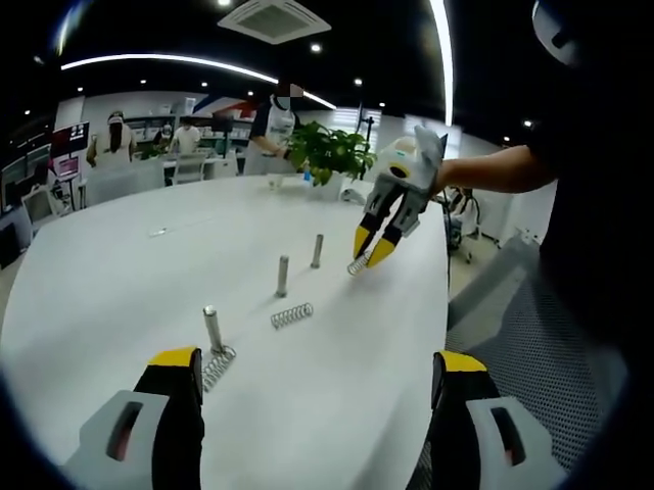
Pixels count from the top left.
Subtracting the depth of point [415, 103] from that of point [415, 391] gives -3.43m.
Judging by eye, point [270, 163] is 1.43m from the camera.
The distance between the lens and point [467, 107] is 2.87m.
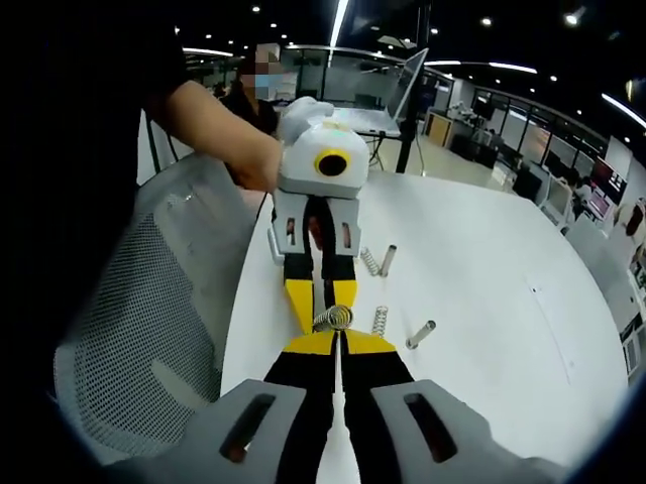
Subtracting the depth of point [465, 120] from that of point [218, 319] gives -3.53m.
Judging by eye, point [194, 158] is 0.26m from the camera.
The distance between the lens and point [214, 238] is 0.29m.
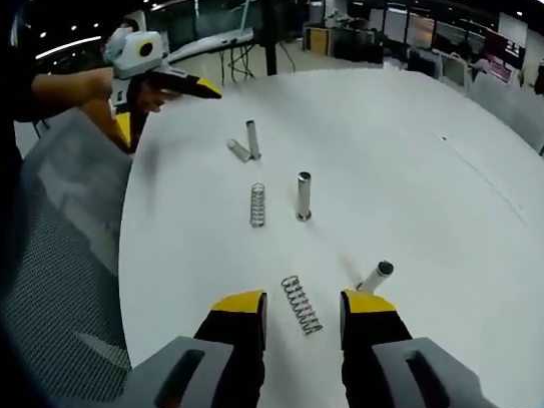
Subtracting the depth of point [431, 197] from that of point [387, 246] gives -0.03m.
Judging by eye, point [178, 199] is 0.26m from the camera.
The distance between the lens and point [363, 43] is 3.58m.
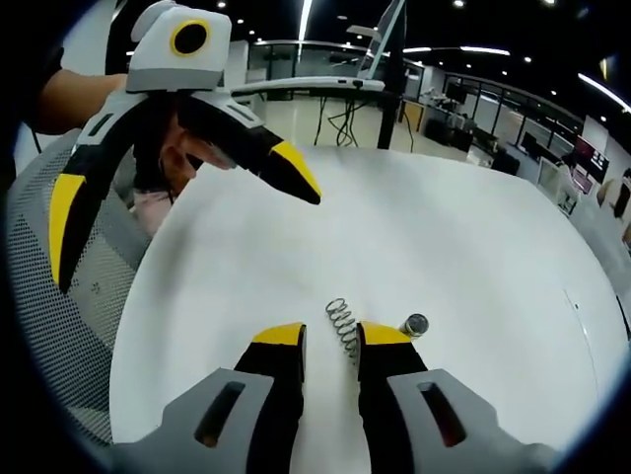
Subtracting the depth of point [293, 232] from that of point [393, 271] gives -0.03m.
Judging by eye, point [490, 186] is 0.40m from the camera.
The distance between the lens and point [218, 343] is 0.12m.
